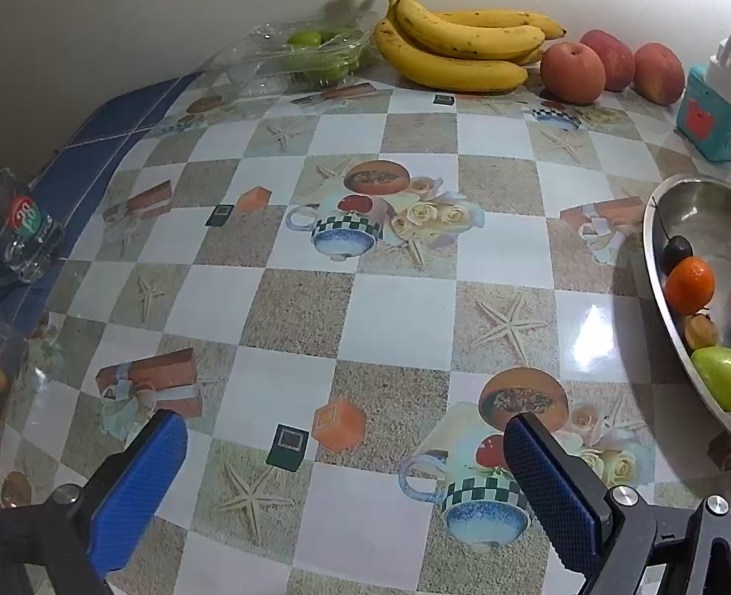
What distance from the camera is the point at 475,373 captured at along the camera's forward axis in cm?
21.4

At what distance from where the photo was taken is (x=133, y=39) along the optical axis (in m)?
0.461

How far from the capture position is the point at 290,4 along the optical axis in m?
0.420

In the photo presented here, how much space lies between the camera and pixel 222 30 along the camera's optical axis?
457 mm

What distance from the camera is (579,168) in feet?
0.930

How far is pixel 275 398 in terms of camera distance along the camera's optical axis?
222mm

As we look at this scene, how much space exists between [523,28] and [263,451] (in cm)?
45.3

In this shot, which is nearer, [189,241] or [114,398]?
[114,398]

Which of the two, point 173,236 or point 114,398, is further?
point 173,236

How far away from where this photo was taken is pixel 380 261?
263 mm

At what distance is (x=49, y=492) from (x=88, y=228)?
282 mm

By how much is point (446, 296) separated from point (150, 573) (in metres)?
0.263

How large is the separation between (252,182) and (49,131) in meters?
0.777

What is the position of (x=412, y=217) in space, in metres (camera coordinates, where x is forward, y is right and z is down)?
(0.279, 0.035, -0.059)

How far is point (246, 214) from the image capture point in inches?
12.08

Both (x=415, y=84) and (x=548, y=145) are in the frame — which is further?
(x=415, y=84)

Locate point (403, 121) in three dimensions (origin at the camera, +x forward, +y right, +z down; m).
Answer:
(0.338, 0.038, -0.167)

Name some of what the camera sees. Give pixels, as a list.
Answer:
- glass mug (14, 234)
- steel bowl (710, 200)
